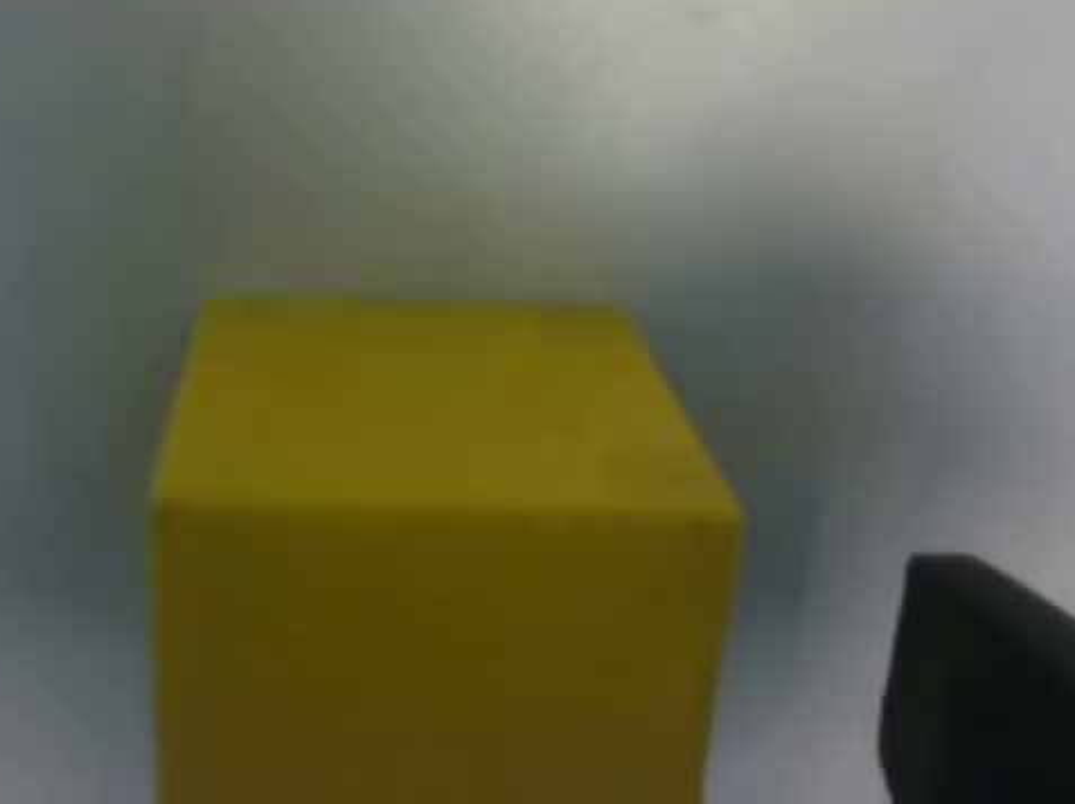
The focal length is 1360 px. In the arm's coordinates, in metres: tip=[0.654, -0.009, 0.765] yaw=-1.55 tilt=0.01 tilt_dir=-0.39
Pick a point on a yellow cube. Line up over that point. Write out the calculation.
Yellow cube: pixel (440, 546)
Spot straight below the gripper: (410, 604)
Gap right in the picture ≈ 0.001 m
Gap up in the picture ≈ 0.021 m
Picture right, in the arm's axes = (cos(yaw), sin(yaw)) = (cos(-1.55), sin(-1.55)) = (0.021, -1.000)
Picture up, in the arm's axes = (-sin(yaw), cos(yaw)) = (1.000, 0.021)
Move = gap right · picture right + gap up · picture up = 0.001 · (0.021, -1.000) + 0.021 · (1.000, 0.021) = (0.021, -0.001) m
Target = tip + move = (0.654, -0.009) + (0.021, -0.001) = (0.675, -0.010) m
Distance to move = √(0.021² + (-0.001)²) = 0.021 m
Lined up before the move (within 0.02 m)? 0.021 ≥ 0.02, so no
